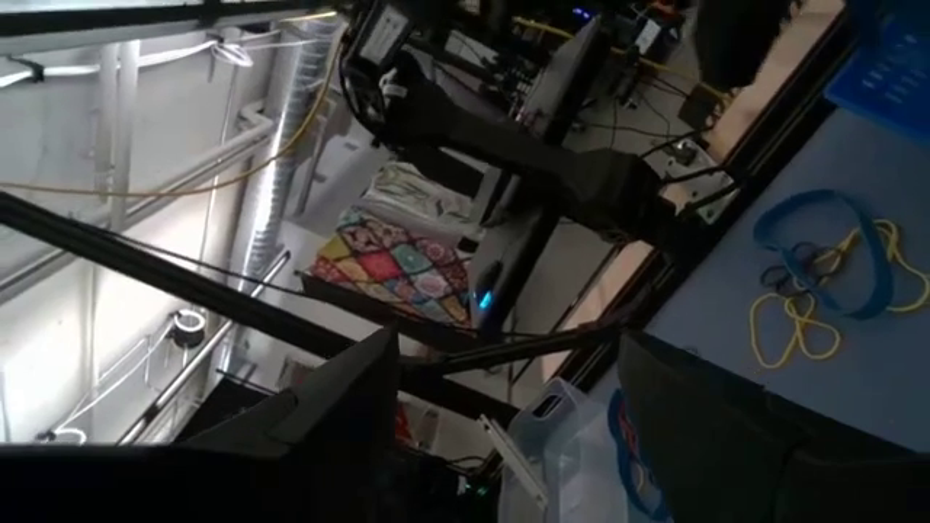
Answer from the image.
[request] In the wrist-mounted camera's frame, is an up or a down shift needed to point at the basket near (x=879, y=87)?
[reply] Up.
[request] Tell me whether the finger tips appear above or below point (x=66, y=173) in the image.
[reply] Below.
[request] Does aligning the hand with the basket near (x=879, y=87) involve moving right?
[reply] Yes.
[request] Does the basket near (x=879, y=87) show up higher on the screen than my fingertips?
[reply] Yes.
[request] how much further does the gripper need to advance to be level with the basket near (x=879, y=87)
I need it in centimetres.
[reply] About 28.6 cm.
